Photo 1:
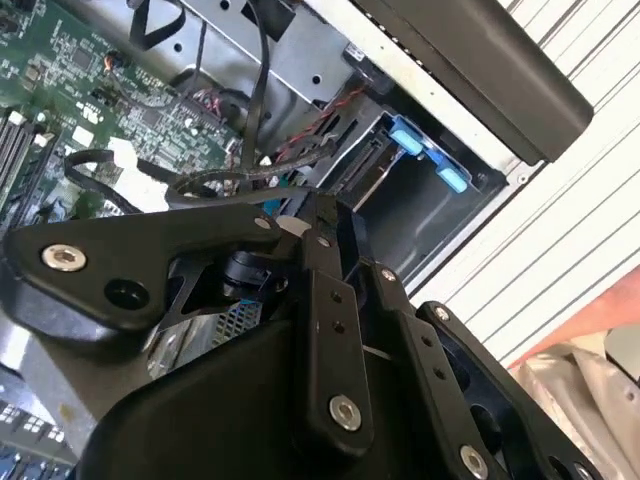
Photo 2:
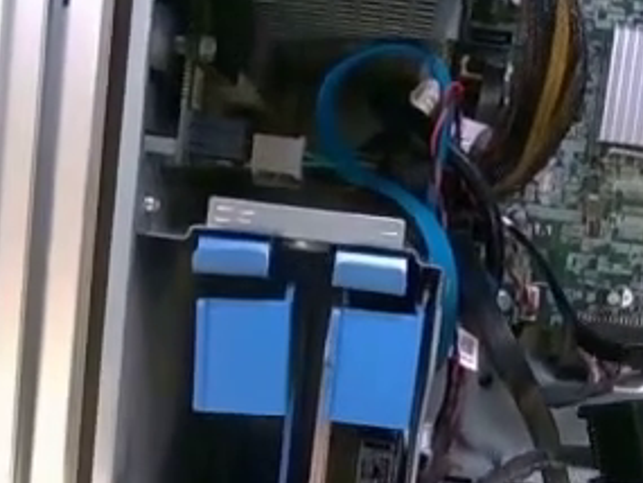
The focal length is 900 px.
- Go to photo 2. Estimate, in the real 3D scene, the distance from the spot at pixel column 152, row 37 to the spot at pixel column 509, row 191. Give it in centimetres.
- My estimate is 12.5 cm.
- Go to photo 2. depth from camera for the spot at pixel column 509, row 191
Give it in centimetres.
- 27.2 cm.
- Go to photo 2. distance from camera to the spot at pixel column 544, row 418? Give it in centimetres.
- That's 23.2 cm.
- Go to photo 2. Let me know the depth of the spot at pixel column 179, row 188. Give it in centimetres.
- Looks like 22.7 cm.
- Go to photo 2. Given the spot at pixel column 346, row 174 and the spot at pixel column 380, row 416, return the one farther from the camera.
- It's the spot at pixel column 346, row 174.
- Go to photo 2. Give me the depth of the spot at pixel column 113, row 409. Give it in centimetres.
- Approximately 19.1 cm.
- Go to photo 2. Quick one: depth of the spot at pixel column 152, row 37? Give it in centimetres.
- About 19.1 cm from the camera.
